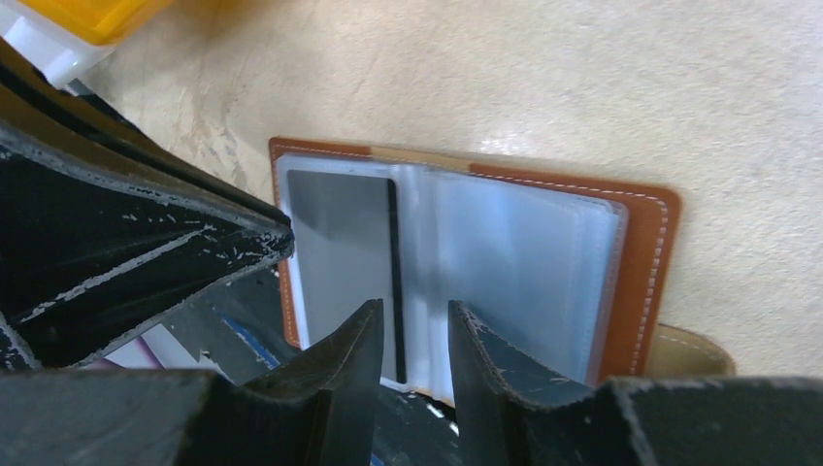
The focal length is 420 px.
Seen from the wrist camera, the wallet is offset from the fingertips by 6 millimeters right.
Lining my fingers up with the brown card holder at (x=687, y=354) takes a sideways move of 77 millimeters right.
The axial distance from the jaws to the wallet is 20 millimeters.
